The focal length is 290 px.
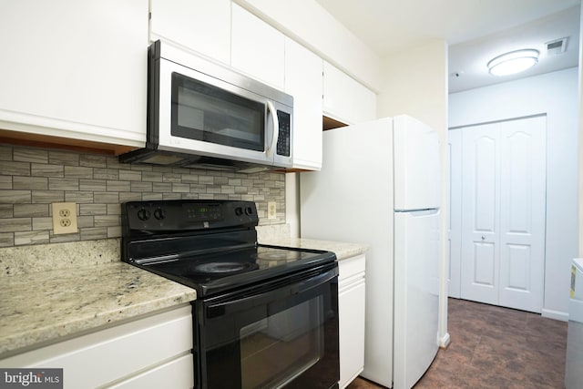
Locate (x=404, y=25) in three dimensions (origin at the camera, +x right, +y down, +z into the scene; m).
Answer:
(0.83, -1.24, 2.16)

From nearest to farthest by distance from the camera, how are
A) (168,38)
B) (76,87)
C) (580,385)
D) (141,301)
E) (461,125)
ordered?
(141,301), (76,87), (168,38), (580,385), (461,125)

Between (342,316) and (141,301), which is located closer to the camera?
(141,301)

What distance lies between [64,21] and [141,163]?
24.0 inches

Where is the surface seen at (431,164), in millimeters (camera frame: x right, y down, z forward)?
(970, -209, 2039)

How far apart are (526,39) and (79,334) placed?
329cm

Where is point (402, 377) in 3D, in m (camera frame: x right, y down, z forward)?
(0.65, 1.07, 1.72)

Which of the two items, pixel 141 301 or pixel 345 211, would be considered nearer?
pixel 141 301

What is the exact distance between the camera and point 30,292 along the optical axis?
849 millimetres

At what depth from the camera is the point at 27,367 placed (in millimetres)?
631

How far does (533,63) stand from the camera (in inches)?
103

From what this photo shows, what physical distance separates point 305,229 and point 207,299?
135 centimetres

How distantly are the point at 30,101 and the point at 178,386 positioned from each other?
929 mm

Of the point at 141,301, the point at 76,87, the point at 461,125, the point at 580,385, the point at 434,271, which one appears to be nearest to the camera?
the point at 141,301

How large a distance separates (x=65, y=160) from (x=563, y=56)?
3.74 meters

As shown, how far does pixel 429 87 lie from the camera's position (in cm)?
237

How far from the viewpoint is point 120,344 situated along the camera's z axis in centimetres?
75

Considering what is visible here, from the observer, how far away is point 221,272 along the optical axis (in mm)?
1059

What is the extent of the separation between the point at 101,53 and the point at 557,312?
162 inches

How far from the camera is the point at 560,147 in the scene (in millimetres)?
2889

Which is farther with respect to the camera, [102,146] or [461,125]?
[461,125]

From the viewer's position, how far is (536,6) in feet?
6.29

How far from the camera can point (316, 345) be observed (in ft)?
4.46
